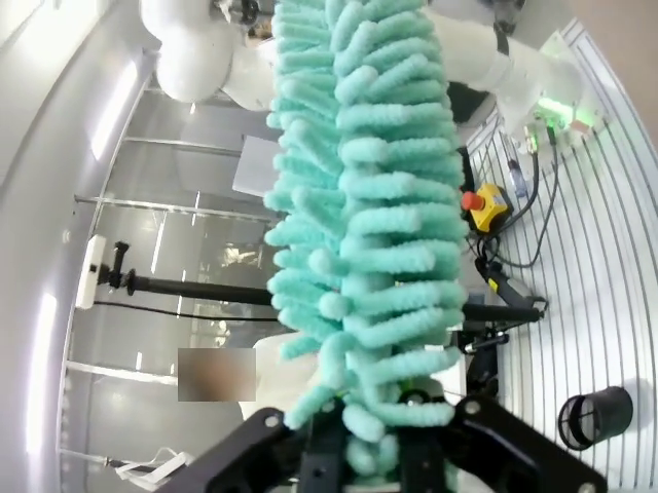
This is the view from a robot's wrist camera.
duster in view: 1.
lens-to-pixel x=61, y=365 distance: 207 centimetres.
